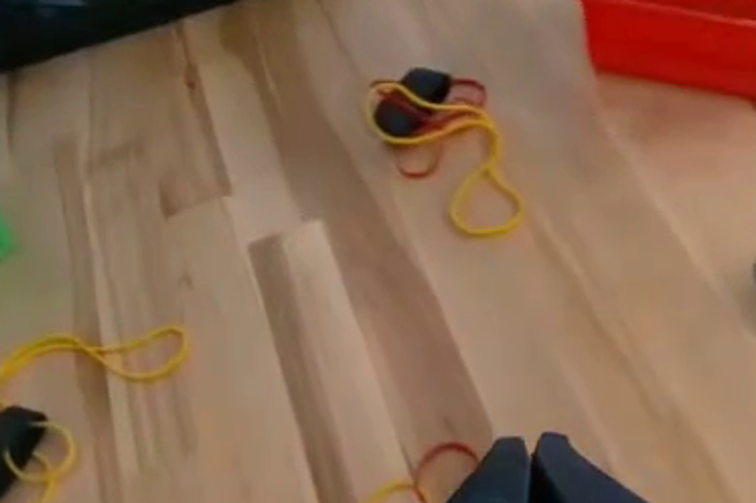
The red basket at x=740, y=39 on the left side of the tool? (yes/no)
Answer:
No.
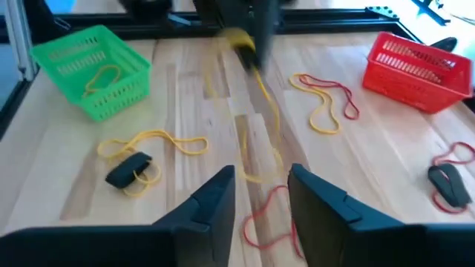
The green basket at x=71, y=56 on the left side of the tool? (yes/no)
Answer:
Yes.
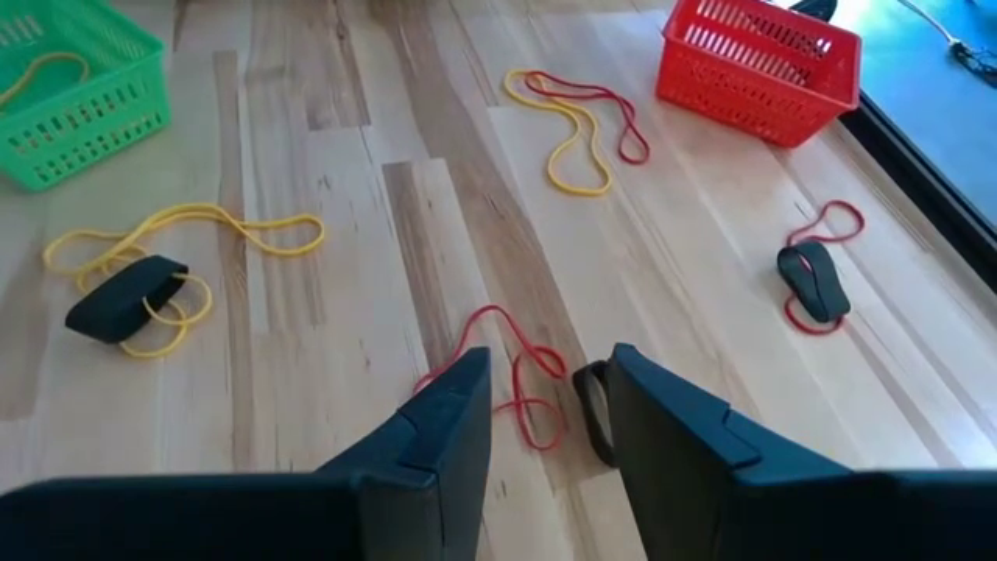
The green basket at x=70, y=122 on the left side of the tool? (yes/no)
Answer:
Yes.
